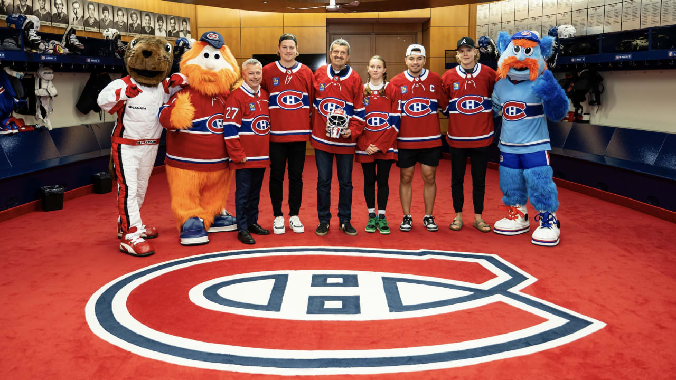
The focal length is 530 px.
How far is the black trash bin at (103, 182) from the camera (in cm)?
589.8
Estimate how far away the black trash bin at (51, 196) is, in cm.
504.3
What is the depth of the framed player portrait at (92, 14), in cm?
704.3
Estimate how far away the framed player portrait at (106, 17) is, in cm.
728.5
